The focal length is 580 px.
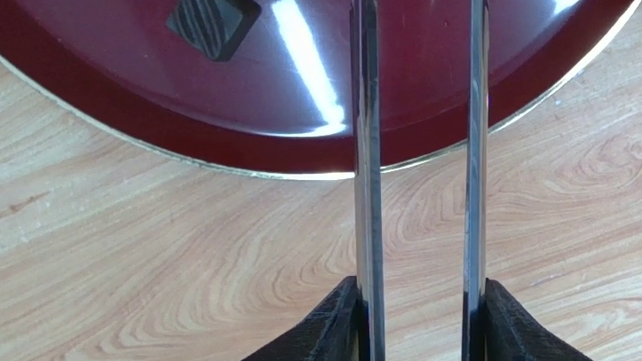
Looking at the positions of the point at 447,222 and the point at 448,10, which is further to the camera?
the point at 447,222

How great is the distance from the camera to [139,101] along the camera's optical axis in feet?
0.848

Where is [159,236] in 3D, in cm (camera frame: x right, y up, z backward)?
(-7.4, -2.7, -28.8)

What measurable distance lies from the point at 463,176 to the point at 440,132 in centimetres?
3.3

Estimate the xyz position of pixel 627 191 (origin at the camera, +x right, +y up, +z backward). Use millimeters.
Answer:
(144, -4, -252)

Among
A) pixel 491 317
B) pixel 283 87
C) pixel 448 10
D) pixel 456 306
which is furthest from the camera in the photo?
pixel 456 306

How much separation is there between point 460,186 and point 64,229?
0.611ft

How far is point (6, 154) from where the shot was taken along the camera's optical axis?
28.3 centimetres

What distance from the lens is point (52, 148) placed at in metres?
0.279

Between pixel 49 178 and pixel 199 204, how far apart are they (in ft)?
0.218

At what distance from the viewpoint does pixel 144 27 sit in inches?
9.97

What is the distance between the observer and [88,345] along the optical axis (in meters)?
0.315

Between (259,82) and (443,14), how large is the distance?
0.082 m

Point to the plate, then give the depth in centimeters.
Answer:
[90,94], 24.9 centimeters

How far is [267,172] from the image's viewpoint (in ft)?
0.793

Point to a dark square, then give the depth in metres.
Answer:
(213, 17), 0.230 metres

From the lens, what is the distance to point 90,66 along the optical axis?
25.8cm

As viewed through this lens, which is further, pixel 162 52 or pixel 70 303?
pixel 70 303

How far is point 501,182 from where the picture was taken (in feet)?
0.849
